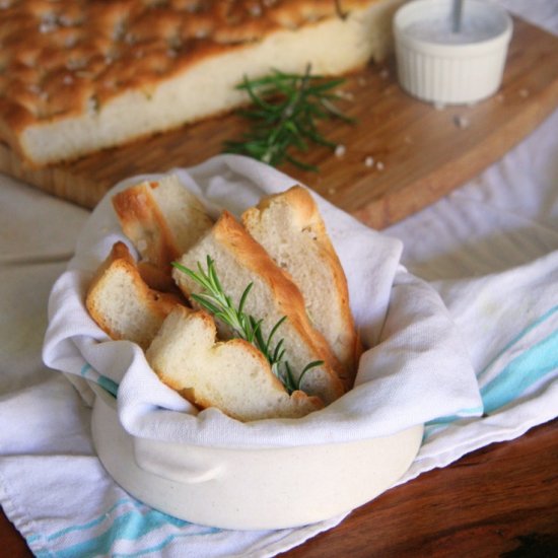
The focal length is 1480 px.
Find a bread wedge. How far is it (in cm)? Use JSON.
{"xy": [309, 267], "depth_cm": 75.3}
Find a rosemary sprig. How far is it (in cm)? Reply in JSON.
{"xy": [243, 322], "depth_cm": 71.9}
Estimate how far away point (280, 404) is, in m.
0.70
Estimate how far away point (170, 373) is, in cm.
69.3
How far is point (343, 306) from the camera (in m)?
0.74
